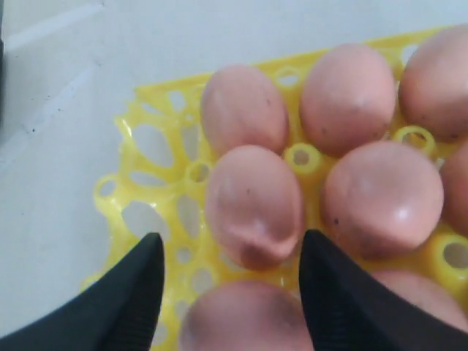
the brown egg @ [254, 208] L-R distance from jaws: right by 0.9 cm
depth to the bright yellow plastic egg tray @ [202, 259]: 16.2 cm
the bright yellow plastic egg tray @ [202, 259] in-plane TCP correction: left by 1.3 cm; down by 2.7 cm
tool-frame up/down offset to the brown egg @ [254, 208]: up by 0.9 cm
